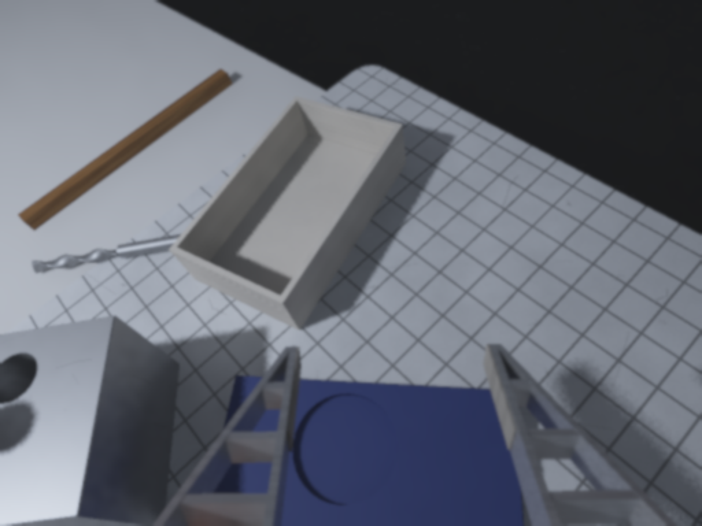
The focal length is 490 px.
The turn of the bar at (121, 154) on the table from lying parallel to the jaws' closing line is 45°.
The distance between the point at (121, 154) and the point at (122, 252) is 3 inches.
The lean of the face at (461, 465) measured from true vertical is 90°.
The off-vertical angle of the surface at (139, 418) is 0°.
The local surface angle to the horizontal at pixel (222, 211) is 90°.
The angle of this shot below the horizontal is 57°.
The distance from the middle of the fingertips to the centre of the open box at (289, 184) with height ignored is 5 inches.
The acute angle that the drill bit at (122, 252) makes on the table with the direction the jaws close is 5°.
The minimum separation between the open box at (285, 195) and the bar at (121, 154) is 4 inches.
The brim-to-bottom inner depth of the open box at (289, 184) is 1 inch.
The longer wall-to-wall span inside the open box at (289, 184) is 5 inches.
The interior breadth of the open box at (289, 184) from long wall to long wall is 3 inches.
